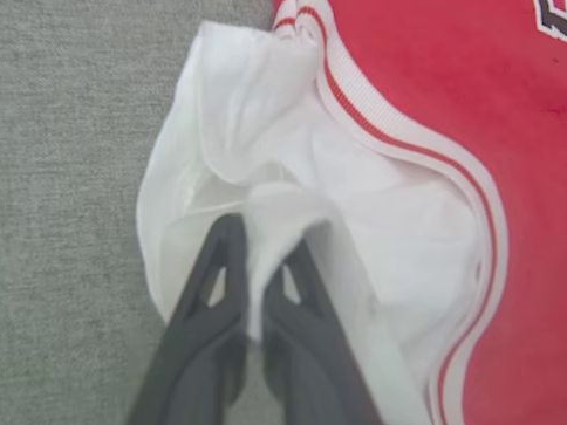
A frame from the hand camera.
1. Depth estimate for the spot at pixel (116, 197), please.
About 155 millimeters
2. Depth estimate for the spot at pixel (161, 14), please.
About 172 millimeters
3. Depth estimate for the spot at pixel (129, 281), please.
About 151 millimeters
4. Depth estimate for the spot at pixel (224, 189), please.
About 143 millimeters
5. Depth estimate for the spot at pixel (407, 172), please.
About 173 millimeters
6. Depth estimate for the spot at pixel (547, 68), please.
About 200 millimeters
